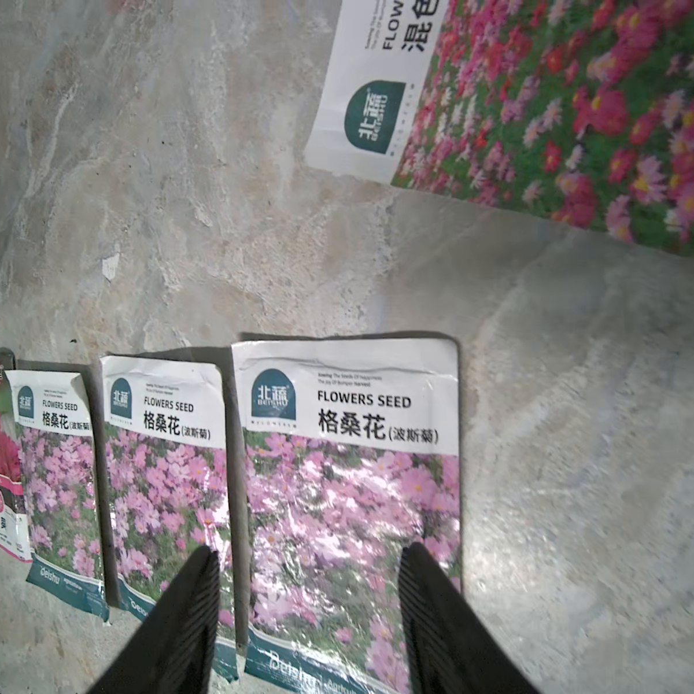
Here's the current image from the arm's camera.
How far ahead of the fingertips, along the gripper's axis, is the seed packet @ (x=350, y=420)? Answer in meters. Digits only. 0.086
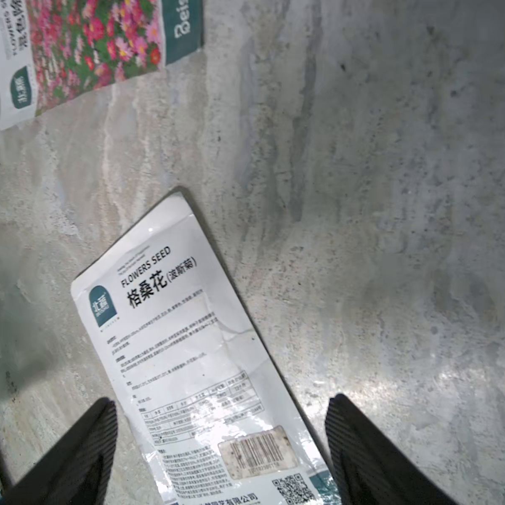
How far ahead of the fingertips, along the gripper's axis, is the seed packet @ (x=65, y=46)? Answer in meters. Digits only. 0.155
